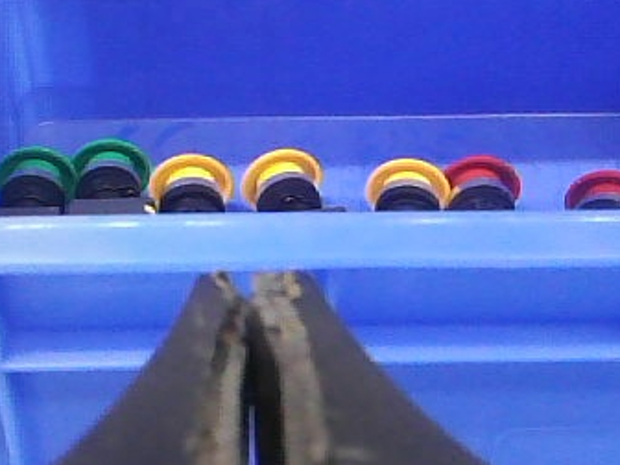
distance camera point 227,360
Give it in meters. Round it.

0.09

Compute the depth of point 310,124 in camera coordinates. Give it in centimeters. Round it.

50

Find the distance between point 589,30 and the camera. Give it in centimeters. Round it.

49

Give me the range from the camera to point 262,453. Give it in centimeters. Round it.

11

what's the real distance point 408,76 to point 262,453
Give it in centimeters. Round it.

40

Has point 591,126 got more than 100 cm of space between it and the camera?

no

